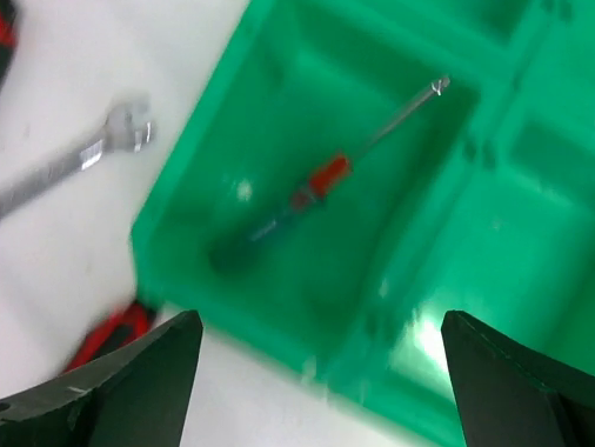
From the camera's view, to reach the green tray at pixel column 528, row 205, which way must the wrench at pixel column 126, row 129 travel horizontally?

Right.

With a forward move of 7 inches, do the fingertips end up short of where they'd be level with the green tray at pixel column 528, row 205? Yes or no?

No.

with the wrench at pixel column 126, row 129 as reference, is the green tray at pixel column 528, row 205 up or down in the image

Down.

